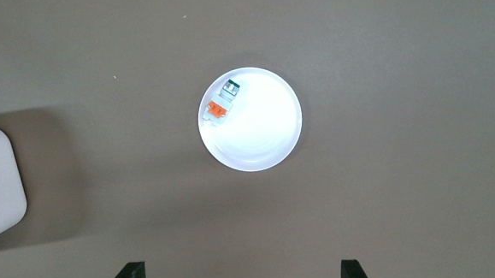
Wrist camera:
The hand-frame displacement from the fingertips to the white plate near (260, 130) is 0.006 m right, 0.038 m up and 0.444 m forward.
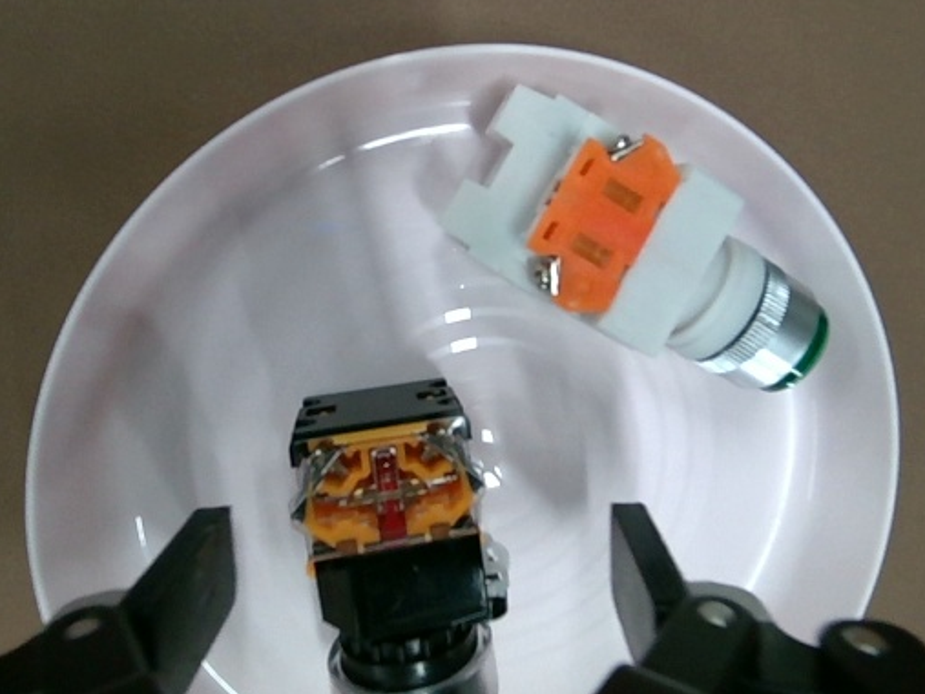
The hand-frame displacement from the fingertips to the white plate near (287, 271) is 0.026 m left, 0.060 m up and 0.012 m back.
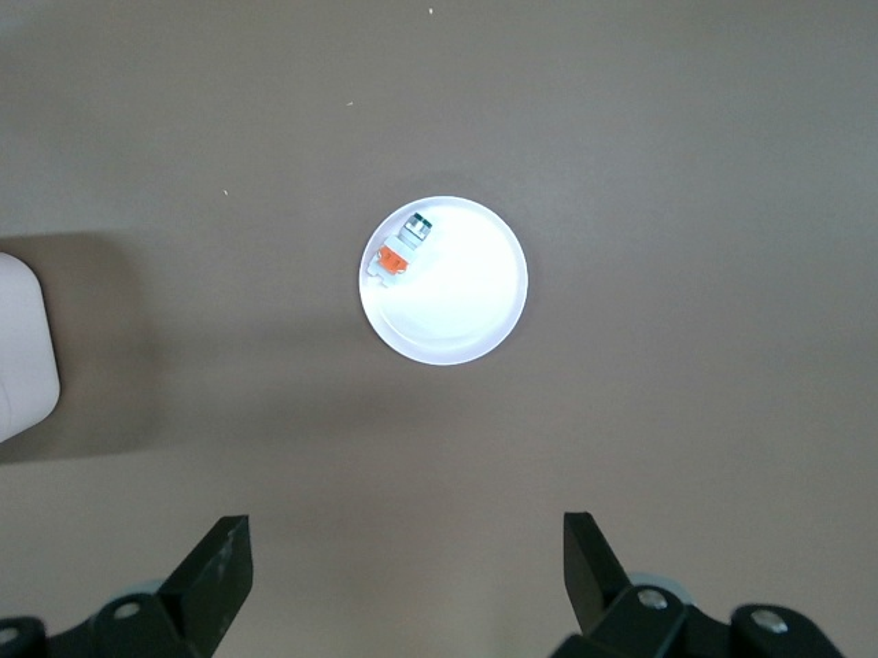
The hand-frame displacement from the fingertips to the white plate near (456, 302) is 0.030 m right, 0.042 m up and 0.438 m forward.
